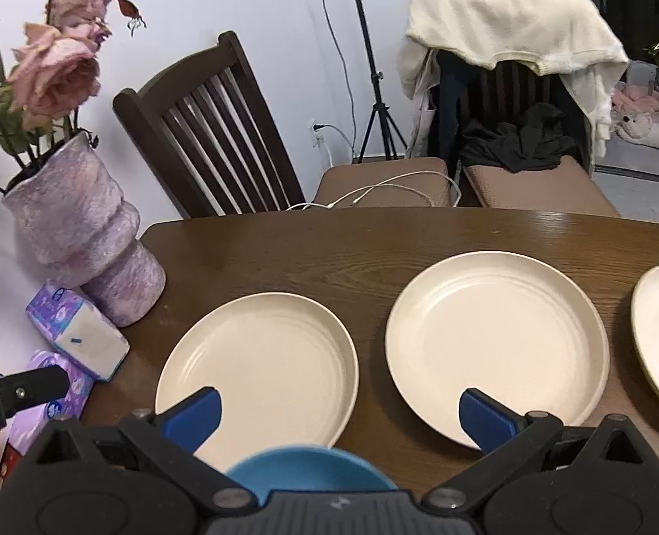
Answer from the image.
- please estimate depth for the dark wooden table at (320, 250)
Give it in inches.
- The dark wooden table at (320, 250) sits about 17.6 inches away.
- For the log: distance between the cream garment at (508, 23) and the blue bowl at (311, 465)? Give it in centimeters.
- 109.3 centimeters or so.
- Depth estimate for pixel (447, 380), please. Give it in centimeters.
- 28.7 centimeters from the camera.
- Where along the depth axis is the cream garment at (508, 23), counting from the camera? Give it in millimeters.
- 751 millimeters or so.
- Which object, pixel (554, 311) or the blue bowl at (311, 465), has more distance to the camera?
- Pixel (554, 311) is more distant.
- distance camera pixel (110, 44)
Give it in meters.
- It's roughly 0.472 meters from the lens.
